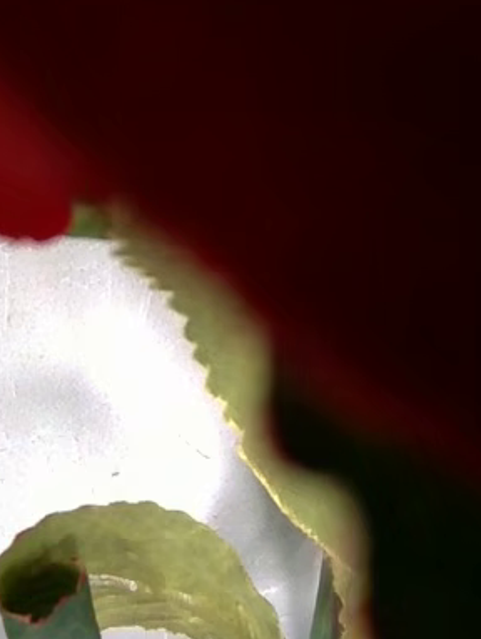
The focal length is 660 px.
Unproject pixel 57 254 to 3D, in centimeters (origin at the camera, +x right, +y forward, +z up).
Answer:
(-2.2, 7.8, 0.8)

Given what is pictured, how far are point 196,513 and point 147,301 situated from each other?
0.107ft

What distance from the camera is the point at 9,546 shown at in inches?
3.67

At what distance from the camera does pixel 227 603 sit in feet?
0.299

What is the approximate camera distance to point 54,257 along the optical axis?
7.8 centimetres

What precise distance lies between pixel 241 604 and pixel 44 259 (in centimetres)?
5.5

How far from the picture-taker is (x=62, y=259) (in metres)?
0.079

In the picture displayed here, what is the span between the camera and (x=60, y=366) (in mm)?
84

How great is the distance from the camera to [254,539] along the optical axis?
0.307 ft

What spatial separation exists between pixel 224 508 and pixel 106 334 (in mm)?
31

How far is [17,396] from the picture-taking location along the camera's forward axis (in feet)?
0.280

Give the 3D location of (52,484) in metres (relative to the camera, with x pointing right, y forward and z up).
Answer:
(-0.027, 0.092, -0.024)

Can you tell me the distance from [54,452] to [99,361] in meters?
0.016

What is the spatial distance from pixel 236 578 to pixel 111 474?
2.3 cm

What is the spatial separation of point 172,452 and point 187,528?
0.011 metres

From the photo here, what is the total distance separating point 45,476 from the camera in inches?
3.60

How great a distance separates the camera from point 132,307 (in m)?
0.081

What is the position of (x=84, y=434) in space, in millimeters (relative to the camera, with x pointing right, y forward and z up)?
(-21, 89, -16)
